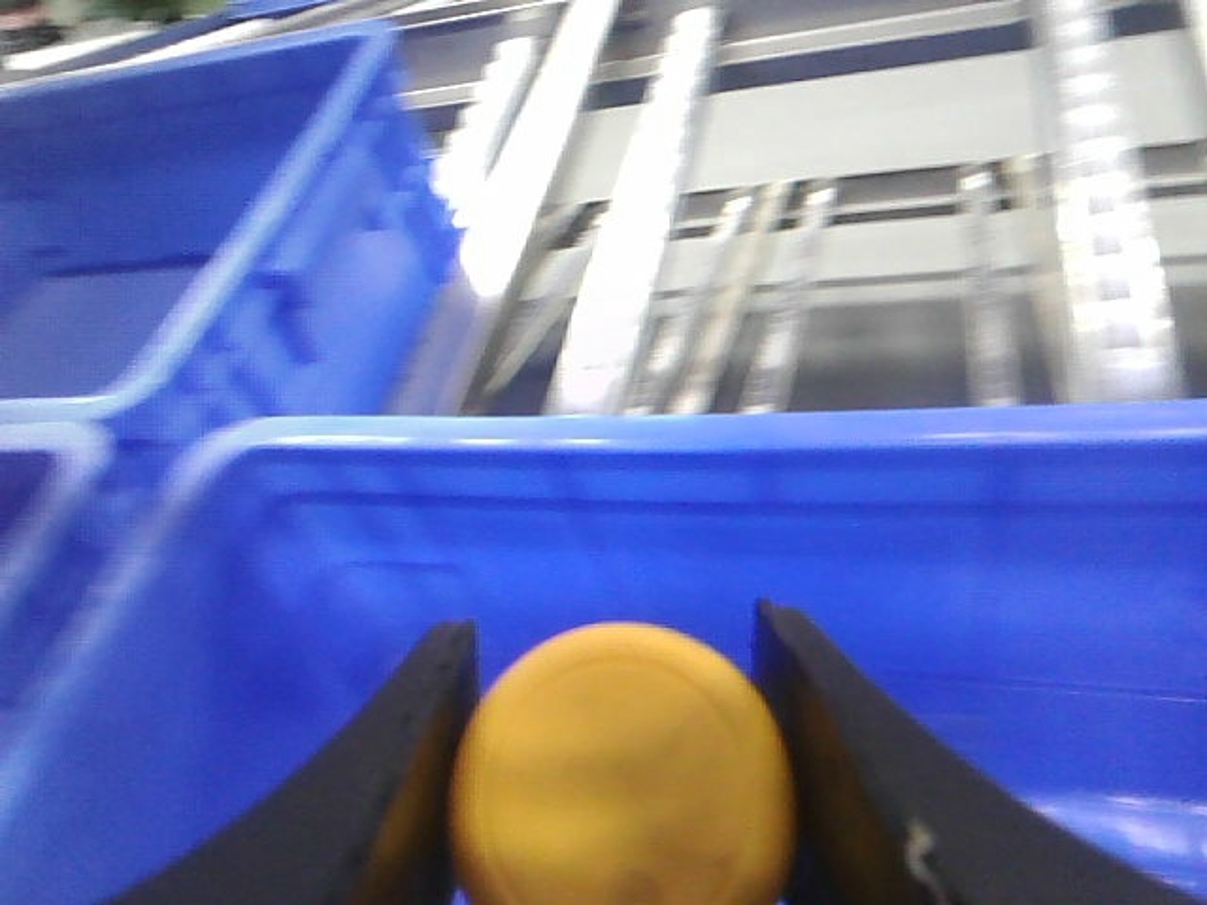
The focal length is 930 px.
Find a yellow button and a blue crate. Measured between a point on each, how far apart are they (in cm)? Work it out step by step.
Yellow button: at (623, 777), depth: about 9.5 cm
Blue crate: at (236, 291), depth: about 44.7 cm
Gap across the image: about 20.3 cm
Depth gap = 44.7 - 9.5 = 35.2 cm
Distance = sqrt(gap across the image^2 + depth gap^2) = sqrt(20.3^2 + 35.2^2) = 40.6 cm
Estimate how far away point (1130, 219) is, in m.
0.55
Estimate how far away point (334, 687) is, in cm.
42.3
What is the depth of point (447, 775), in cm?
9.5
